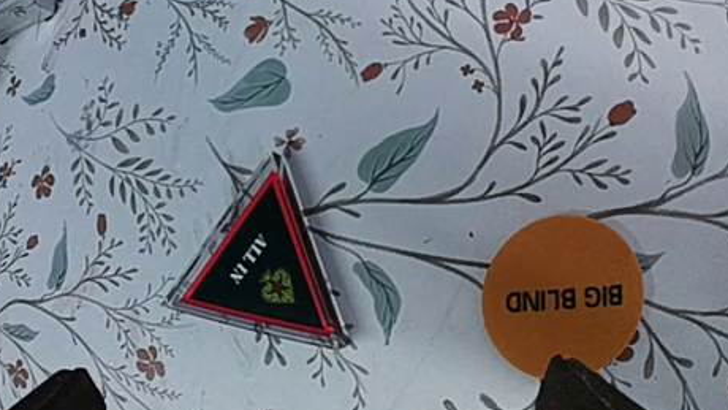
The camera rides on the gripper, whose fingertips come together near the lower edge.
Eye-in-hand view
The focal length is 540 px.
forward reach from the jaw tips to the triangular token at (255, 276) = 7.8 centimetres.
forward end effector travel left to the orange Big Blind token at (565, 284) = 4.4 centimetres.
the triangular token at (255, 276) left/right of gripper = Left.
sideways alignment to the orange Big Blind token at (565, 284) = Right: 7.2 centimetres.
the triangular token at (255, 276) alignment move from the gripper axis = Left: 1.9 centimetres / down: 3.5 centimetres.
